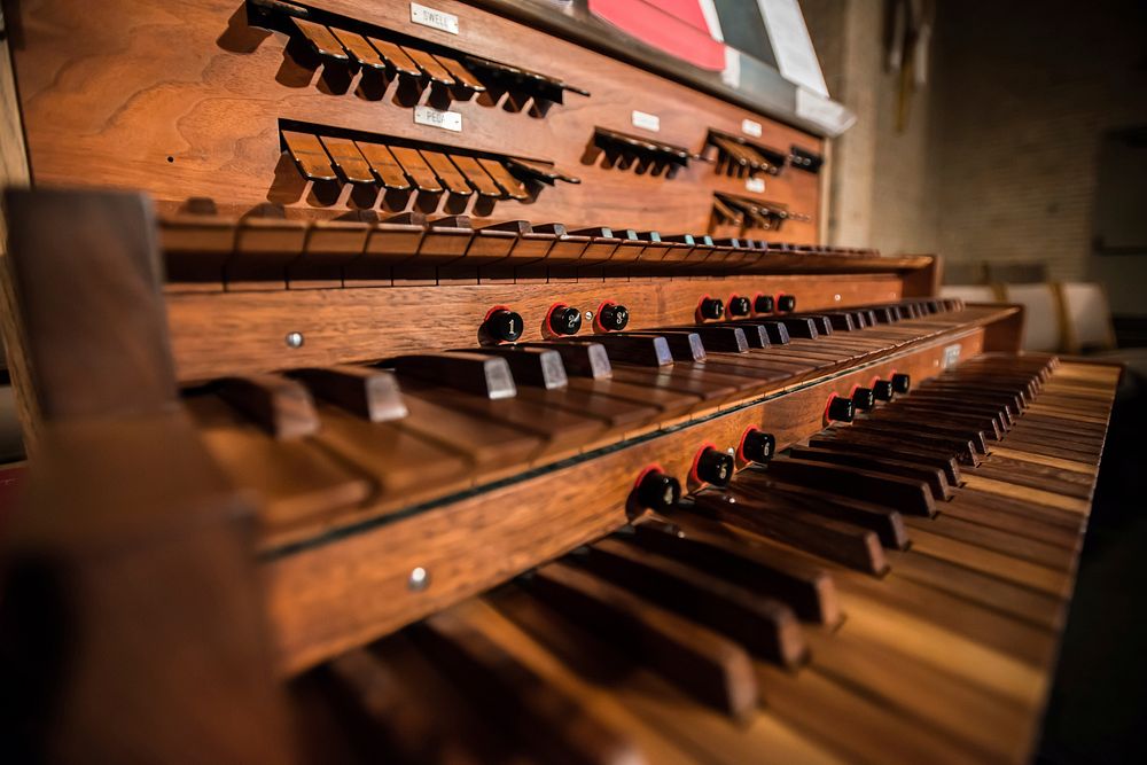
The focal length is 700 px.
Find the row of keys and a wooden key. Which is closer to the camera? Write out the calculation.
Row of keys: at (413, 166), depth ≈ 32.6 cm
Wooden key: at (655, 637), depth ≈ 17.7 cm
Depths: 17.7 < 32.6
Closer to the camera: wooden key
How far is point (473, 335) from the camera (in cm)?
27.8
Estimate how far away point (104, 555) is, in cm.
11.8
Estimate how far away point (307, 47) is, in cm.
29.7
